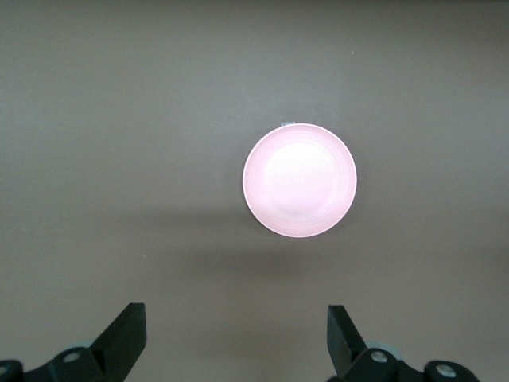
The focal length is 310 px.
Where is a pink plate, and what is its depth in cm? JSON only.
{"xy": [299, 179], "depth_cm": 55.1}
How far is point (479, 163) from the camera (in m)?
0.557
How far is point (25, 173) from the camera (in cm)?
54.3
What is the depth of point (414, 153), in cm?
55.2
